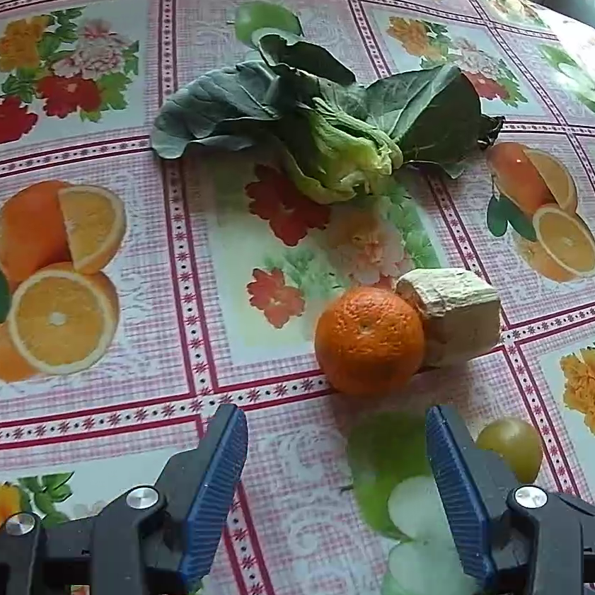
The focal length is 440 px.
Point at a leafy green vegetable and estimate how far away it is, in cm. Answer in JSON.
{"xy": [328, 127], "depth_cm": 16.9}
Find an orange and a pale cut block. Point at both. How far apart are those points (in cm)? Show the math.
Orange: pixel (368, 342), depth ≈ 13.0 cm
Pale cut block: pixel (456, 315), depth ≈ 14.0 cm
Gap in the image plane ≈ 3.1 cm
Depth gap = 14.0 - 13.0 = 1.0 cm
Straight-line distance = sqrt(gap in the image plane^2 + depth gap^2) = sqrt(3.1^2 + 1.0^2) = 3.3 cm
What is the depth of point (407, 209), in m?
0.198
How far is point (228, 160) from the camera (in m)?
0.185
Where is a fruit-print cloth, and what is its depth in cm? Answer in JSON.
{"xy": [73, 403], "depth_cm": 12.6}
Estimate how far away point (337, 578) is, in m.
0.117
